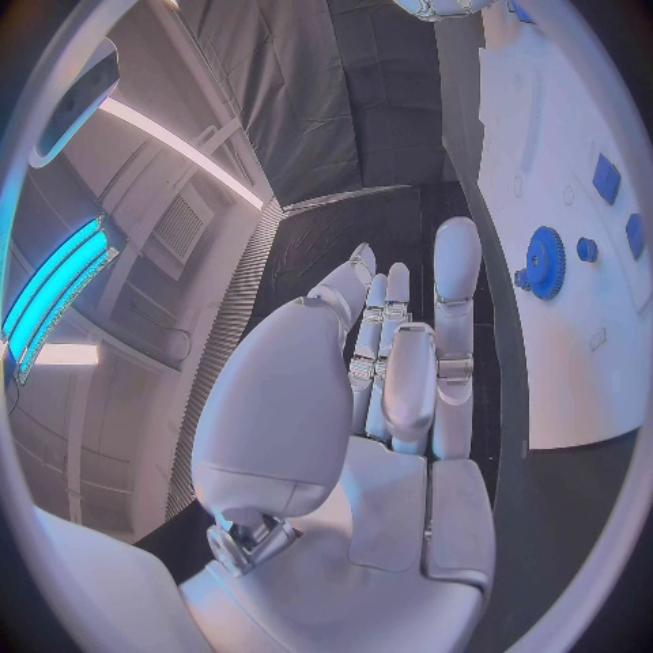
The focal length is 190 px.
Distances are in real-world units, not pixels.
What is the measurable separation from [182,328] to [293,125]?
5.102ft

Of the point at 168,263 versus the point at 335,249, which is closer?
the point at 335,249

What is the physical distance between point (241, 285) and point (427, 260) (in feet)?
4.314

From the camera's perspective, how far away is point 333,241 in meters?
1.058

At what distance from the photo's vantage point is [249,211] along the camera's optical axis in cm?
185.4

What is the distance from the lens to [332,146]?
916 millimetres

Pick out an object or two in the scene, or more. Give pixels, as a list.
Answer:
- gear (544, 260)

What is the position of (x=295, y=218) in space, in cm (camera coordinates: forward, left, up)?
(133.2, 25.9, 67.2)

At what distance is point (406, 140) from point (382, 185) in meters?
0.298

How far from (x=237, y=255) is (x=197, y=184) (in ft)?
2.506

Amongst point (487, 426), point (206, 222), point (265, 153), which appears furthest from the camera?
point (206, 222)

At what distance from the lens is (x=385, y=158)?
916mm

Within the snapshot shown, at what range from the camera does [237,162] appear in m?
1.907

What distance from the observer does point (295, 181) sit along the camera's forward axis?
1.161 m

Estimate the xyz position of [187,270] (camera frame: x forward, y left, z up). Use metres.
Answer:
(1.446, 1.368, 0.438)

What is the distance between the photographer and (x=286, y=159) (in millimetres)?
1027

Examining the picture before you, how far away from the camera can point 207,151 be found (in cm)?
121.6

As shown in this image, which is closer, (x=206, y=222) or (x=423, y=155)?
(x=423, y=155)
